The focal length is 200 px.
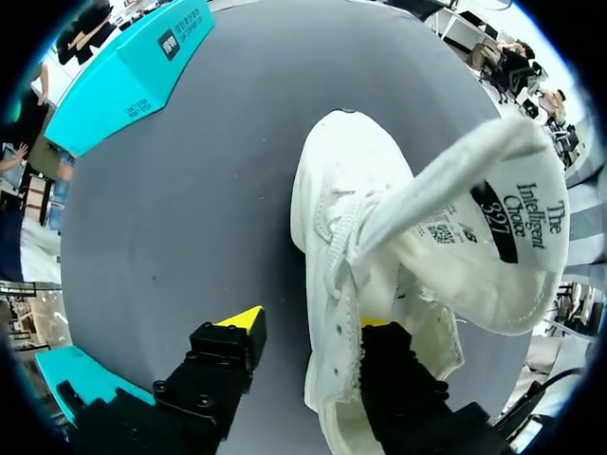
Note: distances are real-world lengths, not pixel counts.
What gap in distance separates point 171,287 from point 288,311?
124mm

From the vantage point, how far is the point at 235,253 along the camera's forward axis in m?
0.175

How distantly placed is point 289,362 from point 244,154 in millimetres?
211

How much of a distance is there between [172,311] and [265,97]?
267 millimetres

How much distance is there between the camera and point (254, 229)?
178 millimetres

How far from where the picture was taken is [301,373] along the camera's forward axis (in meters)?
0.158

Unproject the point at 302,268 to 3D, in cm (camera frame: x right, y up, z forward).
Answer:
(0.0, -3.2, 17.3)

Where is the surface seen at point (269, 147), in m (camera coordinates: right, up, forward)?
(-0.033, 0.087, 0.191)

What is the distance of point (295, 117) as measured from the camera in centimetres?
19.7

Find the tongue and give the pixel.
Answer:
[474,217]

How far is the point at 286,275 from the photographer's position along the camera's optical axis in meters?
0.172

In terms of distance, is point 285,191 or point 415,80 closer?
point 285,191

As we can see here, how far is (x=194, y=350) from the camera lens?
0.210 ft

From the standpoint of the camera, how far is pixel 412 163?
187 millimetres

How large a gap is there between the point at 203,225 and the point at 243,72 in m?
0.228

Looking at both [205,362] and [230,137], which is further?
[230,137]

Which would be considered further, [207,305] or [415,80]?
[415,80]

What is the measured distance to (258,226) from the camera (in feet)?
0.586
